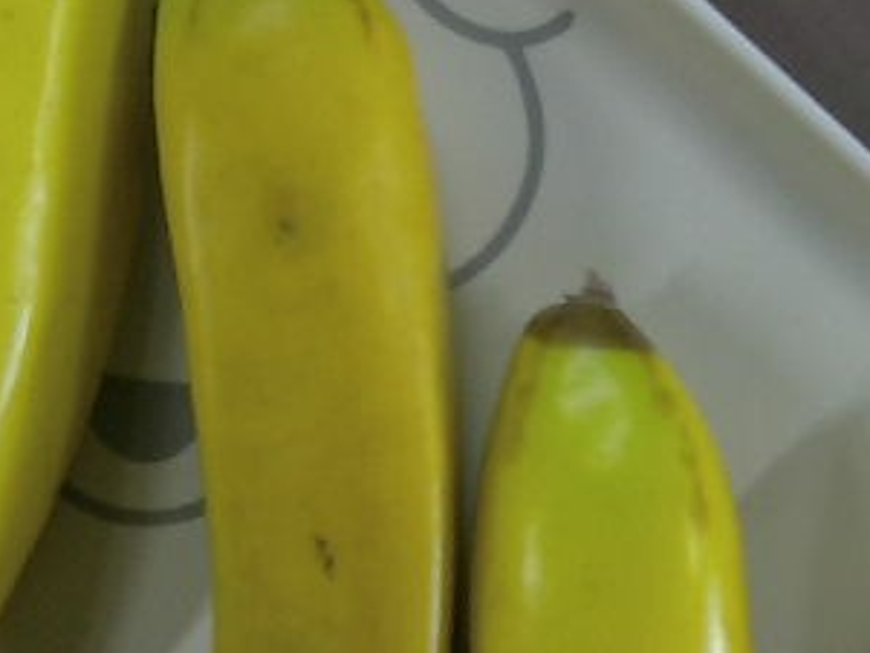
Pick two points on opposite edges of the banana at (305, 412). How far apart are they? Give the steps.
Actual size ≈ 3.1 cm
Edge pixels: (196, 411), (453, 415)
Size in the image = √((453 − 196)² + (415 − 411)²) = 257 px
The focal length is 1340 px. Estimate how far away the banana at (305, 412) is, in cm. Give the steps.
Depth = focal length × actual size / size in the image = 1340 × 3.1 / 257 = 16.2 cm
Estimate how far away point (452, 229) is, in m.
0.190
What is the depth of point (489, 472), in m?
0.167
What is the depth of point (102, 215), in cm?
16.7
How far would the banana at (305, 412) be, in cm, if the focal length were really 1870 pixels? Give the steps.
Depth = focal length × actual size / size in the image = 1870 × 3.1 / 257 = 22.6 cm
